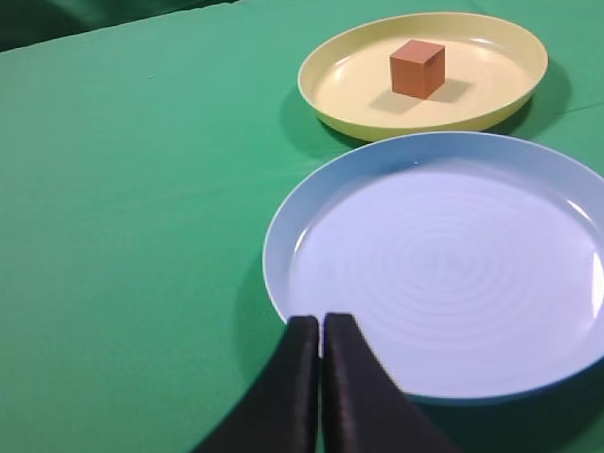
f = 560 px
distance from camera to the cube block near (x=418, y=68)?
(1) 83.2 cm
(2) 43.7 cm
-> 2
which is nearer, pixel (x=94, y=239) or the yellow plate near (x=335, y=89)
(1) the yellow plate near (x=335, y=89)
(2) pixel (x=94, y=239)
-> 2
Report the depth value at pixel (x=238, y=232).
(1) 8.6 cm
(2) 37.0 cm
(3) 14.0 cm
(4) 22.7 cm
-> 2
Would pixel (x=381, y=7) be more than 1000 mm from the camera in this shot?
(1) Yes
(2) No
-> 2
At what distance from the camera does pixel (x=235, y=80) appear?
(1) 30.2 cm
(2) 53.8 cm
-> 2
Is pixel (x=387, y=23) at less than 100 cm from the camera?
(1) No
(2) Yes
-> 2
